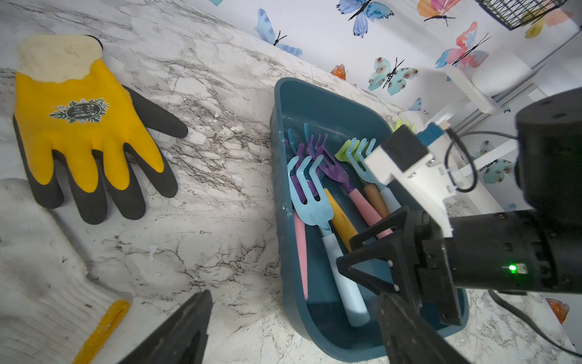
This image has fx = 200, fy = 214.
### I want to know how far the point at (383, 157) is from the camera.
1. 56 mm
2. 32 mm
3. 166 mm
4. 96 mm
3

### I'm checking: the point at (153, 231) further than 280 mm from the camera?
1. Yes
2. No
2

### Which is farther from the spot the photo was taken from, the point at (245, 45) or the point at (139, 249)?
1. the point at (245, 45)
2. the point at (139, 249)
1

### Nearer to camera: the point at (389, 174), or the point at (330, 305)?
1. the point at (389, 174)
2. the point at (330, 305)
1

